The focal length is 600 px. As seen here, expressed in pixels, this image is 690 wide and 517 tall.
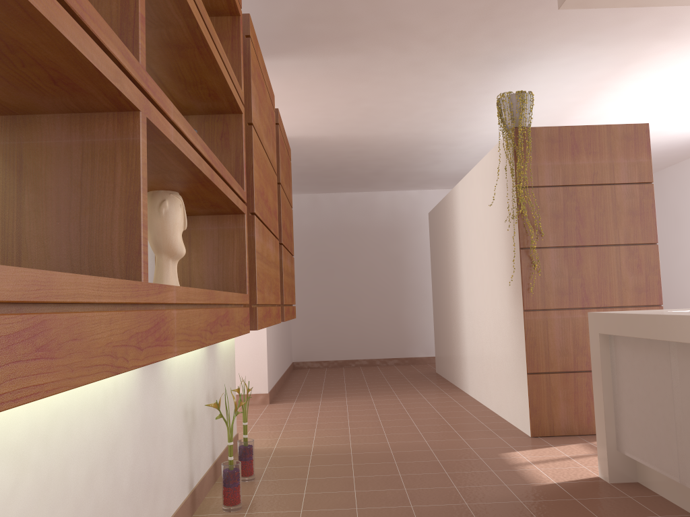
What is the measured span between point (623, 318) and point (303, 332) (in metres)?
6.21

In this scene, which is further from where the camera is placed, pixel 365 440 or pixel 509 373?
pixel 509 373

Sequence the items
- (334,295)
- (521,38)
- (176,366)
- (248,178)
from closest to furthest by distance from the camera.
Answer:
(248,178) → (176,366) → (521,38) → (334,295)

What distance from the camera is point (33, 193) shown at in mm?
913

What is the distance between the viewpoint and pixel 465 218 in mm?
5429

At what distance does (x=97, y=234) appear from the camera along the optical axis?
91 cm

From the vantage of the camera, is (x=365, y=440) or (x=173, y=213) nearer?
(x=173, y=213)

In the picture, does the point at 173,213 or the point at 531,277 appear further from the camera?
the point at 531,277

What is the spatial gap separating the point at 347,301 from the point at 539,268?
4861mm

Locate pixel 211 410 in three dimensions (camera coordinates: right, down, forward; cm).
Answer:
(-68, 78, 305)

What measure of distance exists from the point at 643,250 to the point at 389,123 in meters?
2.46

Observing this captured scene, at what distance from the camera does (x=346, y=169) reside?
719 centimetres

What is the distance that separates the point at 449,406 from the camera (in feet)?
16.4

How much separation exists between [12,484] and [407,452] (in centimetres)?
264

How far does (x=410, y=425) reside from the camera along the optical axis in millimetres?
4295

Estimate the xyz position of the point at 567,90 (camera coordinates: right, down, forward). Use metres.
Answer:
(1.75, -1.32, 4.70)

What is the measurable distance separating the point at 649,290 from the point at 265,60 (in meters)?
2.91

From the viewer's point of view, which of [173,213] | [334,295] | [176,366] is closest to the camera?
[173,213]

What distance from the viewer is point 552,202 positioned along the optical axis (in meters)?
3.88

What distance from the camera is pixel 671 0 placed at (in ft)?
9.94

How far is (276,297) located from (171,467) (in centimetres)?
91

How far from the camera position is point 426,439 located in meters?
3.82

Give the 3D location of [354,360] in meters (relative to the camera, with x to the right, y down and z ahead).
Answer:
(0.13, 1.44, 8.45)
